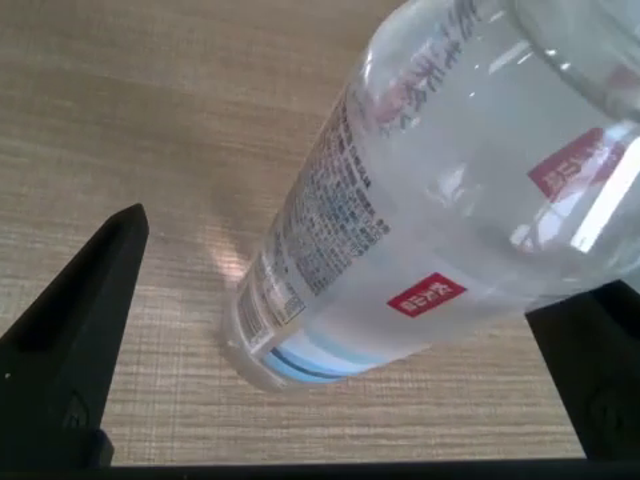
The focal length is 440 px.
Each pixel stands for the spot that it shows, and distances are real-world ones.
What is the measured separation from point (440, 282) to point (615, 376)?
0.034 meters

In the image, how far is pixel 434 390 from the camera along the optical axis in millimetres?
220

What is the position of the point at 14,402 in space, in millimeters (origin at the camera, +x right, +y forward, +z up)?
(-46, 62, -25)

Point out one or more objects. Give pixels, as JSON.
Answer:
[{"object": "clear water bottle", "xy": [363, 254]}]

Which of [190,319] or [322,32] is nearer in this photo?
[190,319]

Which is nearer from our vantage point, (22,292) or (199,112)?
(22,292)

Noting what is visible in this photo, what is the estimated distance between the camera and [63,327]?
0.076 metres

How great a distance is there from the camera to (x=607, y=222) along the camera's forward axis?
6.9 centimetres

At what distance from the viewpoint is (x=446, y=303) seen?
8.3 cm

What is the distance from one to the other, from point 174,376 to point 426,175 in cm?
14.9

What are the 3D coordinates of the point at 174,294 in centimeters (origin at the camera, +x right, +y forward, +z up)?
(-6.6, 19.2, -2.4)

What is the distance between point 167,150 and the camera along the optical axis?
0.722 feet

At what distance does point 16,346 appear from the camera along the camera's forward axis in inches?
2.76

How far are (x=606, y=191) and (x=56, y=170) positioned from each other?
0.690ft

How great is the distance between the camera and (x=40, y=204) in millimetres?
185

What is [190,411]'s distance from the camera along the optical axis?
6.89 inches

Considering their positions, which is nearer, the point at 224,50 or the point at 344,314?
the point at 344,314

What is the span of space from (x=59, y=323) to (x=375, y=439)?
0.160 meters
